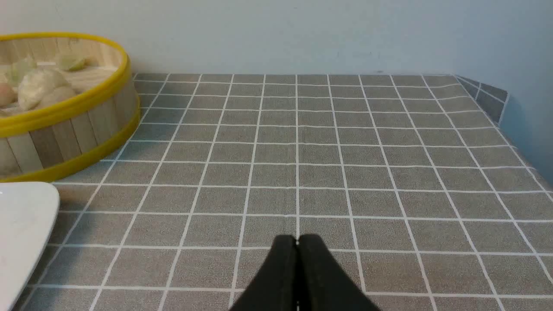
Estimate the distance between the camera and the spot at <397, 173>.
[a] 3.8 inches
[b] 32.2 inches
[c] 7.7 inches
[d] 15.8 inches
d
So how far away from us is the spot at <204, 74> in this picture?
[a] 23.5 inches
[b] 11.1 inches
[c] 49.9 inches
a
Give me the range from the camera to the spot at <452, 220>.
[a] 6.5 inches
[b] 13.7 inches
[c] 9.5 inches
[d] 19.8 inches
b
